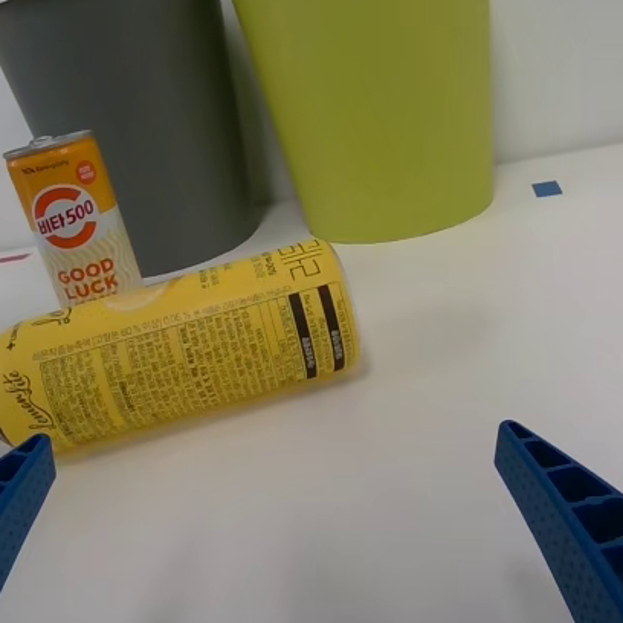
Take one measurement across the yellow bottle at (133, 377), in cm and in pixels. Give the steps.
Real size ≈ 6.5 cm
Endpoints: (110, 296), (149, 432)
Size in the image = √((149 − 110)² + (432 − 296)²) = 141 px
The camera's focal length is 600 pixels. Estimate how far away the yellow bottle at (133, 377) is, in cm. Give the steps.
Distance from the camera = focal length × real size / size in the image = 600 × 6.5 / 141 = 27.7 cm
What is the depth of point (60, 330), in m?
0.26
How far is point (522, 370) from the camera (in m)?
0.26
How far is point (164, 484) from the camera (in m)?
0.24
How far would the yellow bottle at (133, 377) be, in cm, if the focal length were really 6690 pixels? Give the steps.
Distance from the camera = focal length × real size / size in the image = 6690 × 6.5 / 141 = 308.4 cm
